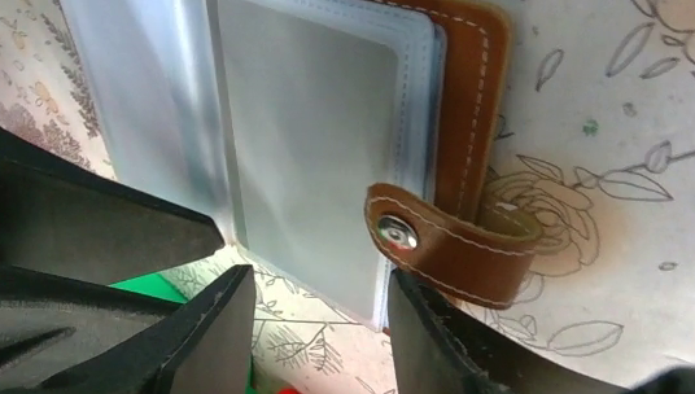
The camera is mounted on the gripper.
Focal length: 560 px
Point (446, 340) or point (272, 290), which one's closer?
=> Point (446, 340)
What distance is point (302, 261) from the camera at? (Unit: cm)
=> 16.9 centimeters
Depth of point (581, 323) from the viewer? (Unit: cm)
=> 12.7 centimeters
Which is closest to the camera between point (686, 3) and point (564, 248)?
=> Point (686, 3)
Depth reading at point (432, 219)? (Unit: cm)
=> 11.3 centimeters
Could you tell me how far apart point (564, 248) and point (432, 219) really are? (Unit: cm)
=> 3.0 centimeters
